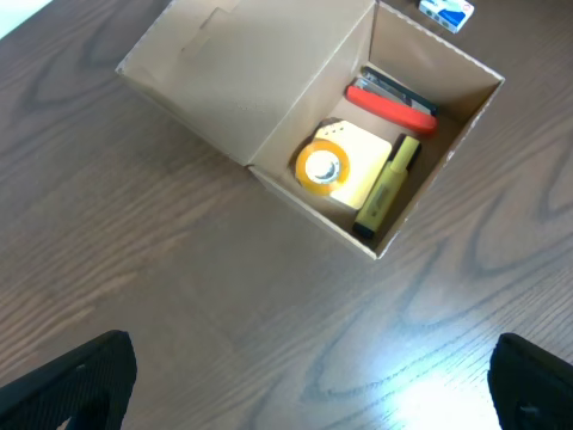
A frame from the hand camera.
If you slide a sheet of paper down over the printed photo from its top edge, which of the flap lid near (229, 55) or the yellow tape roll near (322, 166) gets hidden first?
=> the flap lid
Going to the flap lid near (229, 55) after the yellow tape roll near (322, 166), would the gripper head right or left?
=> left
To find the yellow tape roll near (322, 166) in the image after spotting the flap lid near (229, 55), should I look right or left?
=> right
